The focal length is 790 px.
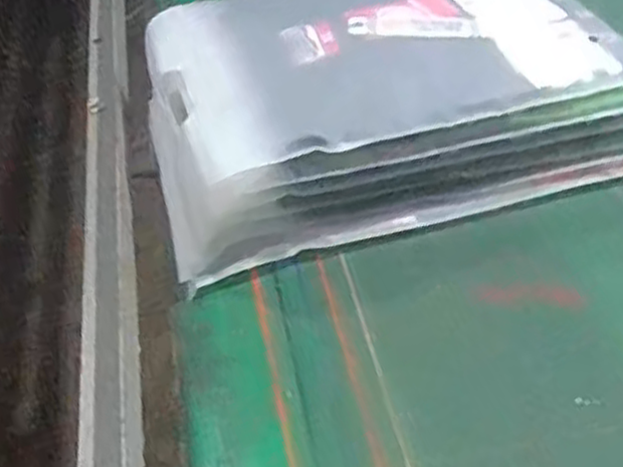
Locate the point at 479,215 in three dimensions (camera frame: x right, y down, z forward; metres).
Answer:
(0.125, -0.013, 0.587)

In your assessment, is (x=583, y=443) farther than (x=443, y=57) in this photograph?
No

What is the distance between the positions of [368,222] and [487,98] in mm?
121

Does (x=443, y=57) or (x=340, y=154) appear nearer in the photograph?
(x=340, y=154)

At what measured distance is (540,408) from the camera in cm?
47.0

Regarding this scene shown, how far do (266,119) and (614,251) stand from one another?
0.260m

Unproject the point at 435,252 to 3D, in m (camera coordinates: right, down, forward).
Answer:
(0.088, 0.013, 0.562)

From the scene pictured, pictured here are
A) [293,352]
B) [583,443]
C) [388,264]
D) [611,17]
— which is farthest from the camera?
[611,17]

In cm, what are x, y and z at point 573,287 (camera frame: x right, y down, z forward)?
(17.7, 3.7, 53.6)

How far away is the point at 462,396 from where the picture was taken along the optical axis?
1.573ft

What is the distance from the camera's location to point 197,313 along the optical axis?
0.552 meters

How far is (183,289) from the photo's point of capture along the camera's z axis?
561mm

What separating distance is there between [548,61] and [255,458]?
1.157 feet

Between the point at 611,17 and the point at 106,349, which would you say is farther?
the point at 611,17

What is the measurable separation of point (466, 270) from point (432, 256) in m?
0.026

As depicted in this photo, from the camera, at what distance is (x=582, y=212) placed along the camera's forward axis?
59.0 cm

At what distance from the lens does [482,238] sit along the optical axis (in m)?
0.574

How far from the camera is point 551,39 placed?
0.605 metres

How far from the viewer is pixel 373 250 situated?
0.569 m

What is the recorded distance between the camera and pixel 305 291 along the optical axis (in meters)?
0.545

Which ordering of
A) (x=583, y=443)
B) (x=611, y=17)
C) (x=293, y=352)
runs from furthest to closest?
(x=611, y=17), (x=293, y=352), (x=583, y=443)

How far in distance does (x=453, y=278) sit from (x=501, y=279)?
33mm

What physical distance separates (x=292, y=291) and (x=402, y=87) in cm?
16.7
